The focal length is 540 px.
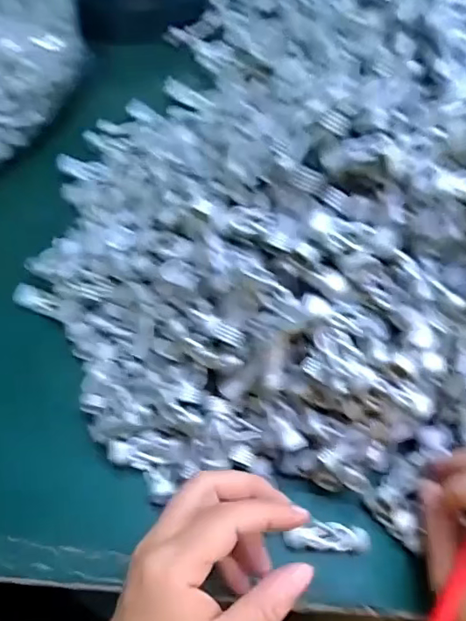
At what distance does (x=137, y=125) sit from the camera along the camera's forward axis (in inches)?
17.49

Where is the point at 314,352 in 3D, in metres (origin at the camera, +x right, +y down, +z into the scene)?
(0.043, 0.025, 0.292)

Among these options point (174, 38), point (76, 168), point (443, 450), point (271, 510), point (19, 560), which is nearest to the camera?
point (271, 510)

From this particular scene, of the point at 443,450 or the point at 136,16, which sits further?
the point at 136,16

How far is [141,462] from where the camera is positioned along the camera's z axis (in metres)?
0.317

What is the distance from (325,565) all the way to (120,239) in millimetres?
235

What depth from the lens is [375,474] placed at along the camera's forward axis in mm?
321

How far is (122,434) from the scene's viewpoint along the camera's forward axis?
1.020ft

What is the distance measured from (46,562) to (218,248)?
206 mm

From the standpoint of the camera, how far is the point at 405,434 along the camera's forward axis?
315 mm

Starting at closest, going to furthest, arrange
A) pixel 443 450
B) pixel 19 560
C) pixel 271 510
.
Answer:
pixel 271 510
pixel 19 560
pixel 443 450

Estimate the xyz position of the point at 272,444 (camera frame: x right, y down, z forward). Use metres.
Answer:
(0.023, 0.081, 0.312)

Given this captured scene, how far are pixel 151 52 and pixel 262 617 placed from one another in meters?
0.450

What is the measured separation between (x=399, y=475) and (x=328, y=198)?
0.167 meters

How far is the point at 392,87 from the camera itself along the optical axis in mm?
299

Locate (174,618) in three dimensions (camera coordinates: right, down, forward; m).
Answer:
(-0.025, 0.134, 0.213)

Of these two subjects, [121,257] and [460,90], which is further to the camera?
[121,257]

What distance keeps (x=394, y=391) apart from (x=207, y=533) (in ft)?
0.420

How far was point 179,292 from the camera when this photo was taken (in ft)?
1.057

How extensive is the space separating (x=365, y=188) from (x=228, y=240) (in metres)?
0.077

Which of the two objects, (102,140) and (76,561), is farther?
(102,140)

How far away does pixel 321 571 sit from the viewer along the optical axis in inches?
11.97

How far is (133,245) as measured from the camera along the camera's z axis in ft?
1.156
